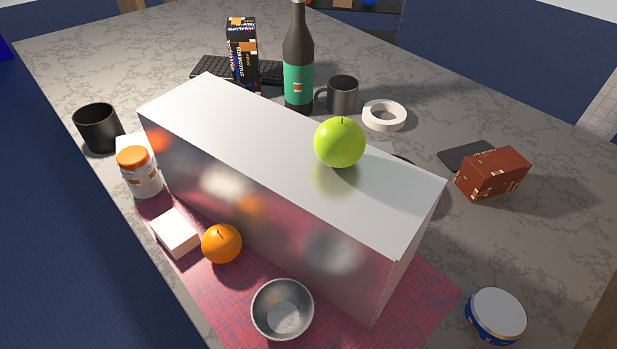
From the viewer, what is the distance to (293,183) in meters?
0.480

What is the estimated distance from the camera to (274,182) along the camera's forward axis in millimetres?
481

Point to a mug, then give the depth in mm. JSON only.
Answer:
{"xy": [339, 98], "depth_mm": 896}

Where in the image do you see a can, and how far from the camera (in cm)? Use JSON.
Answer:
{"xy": [496, 315], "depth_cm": 53.0}

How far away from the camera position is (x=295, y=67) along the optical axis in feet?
2.691

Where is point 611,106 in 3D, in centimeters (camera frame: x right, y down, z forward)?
(129.6, -29.1, 148.2)

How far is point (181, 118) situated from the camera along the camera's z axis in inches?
22.71

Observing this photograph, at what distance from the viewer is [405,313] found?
1.854 feet

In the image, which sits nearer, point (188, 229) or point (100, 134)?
point (188, 229)

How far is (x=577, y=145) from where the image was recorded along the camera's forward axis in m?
0.866

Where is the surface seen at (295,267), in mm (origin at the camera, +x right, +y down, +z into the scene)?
(-21, 154, 577)

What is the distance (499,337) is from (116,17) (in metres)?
1.580

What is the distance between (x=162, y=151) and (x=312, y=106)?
43.8 centimetres

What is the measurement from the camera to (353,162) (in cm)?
47.7

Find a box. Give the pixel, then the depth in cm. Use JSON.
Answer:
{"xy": [174, 233], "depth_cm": 62.4}

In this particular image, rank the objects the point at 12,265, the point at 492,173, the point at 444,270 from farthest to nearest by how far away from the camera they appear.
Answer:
the point at 12,265
the point at 492,173
the point at 444,270

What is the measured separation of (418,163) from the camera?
2.657 feet

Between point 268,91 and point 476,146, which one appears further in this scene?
point 268,91

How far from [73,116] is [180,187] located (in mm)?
328

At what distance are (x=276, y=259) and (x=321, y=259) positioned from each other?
132 millimetres
